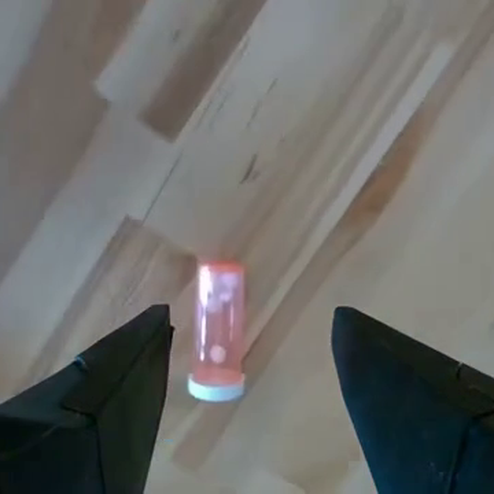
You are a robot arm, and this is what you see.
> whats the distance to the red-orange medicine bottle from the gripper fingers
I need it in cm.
11.4 cm
